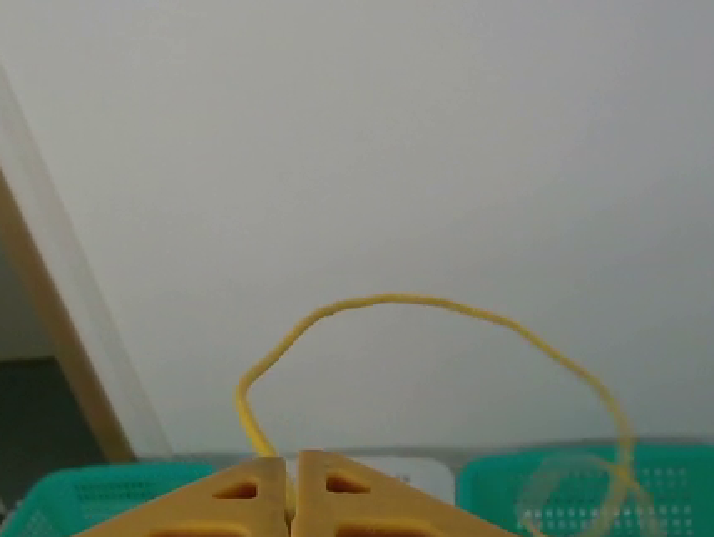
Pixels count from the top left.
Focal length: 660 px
(1) Find the distance between the point at (306, 109) and the point at (467, 435). I need it in cm. No need to be exact. Write numbers in words.
Solution: Forty-three centimetres
(2) For this image, determine the depth of the point at (639, 189). I need it in cm. No need to be exact. Write numbers in words.
Solution: Sixty-three centimetres
(3) How far is it from the point at (29, 311) over to the point at (316, 484) (cm)? No need to be exact. Write numbers in words.
Solution: Two hundred ninety-nine centimetres
(4) Work out whether the point at (316, 484) or the point at (467, 435) is the more distant one.
Solution: The point at (467, 435)
